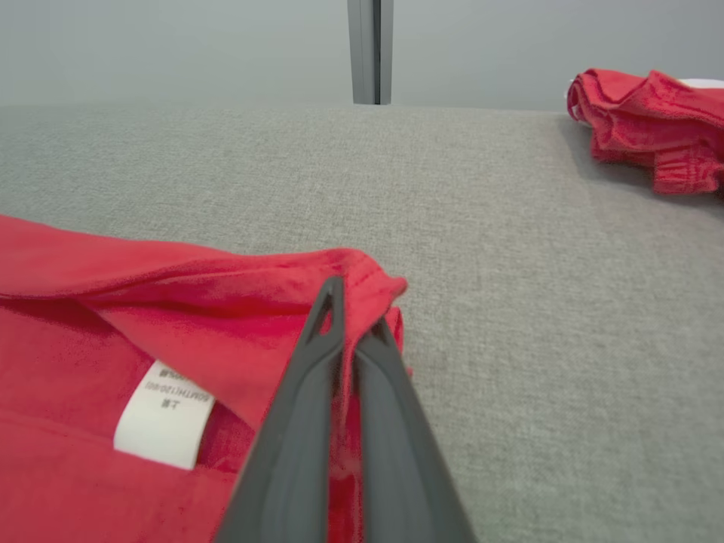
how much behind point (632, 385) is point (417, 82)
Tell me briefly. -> Approximately 0.452 metres.
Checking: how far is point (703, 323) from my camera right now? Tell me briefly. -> I'd say 0.150 metres.
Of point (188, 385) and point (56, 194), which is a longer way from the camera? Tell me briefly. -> That would be point (56, 194).
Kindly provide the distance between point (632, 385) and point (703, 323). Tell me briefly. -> roughly 0.049 metres
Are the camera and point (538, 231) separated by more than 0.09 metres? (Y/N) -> Y.
